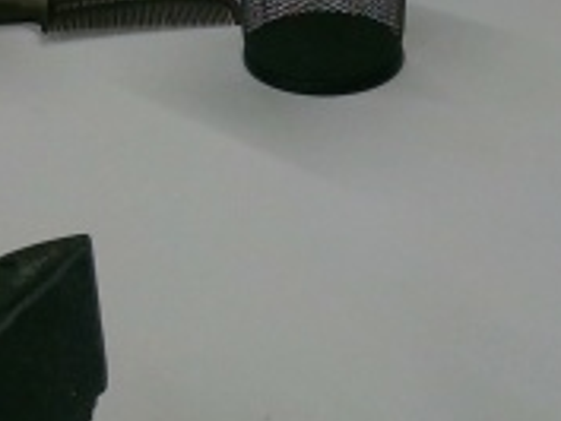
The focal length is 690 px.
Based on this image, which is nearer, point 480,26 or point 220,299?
point 220,299

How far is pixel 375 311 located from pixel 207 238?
69 mm

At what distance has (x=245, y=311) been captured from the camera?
0.23m

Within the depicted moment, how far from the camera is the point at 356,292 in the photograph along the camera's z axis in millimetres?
231

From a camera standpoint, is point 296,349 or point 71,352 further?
point 296,349

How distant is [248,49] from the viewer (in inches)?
13.51

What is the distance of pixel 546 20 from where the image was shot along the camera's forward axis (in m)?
0.39

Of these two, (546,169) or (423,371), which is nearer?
(423,371)

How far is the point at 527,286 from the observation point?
0.750 ft

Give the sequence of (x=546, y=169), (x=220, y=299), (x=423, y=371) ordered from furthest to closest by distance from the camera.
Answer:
(x=546, y=169) → (x=220, y=299) → (x=423, y=371)

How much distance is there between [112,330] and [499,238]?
0.451ft

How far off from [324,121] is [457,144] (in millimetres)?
61

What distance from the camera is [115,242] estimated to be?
25.7 cm

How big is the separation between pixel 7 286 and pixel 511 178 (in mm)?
235

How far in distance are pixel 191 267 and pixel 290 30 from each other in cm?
12.8

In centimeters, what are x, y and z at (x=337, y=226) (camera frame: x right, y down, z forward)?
(2.2, 0.6, 25.8)

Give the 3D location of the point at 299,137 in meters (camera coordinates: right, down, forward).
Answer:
(0.009, -0.032, 0.303)

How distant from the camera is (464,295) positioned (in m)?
0.23

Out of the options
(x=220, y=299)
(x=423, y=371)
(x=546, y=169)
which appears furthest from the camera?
(x=546, y=169)

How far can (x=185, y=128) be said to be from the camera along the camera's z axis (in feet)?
1.03

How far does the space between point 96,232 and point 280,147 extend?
0.279 ft

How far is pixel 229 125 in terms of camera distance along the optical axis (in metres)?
0.31

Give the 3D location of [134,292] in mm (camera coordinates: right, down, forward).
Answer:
(-48, 28, 237)
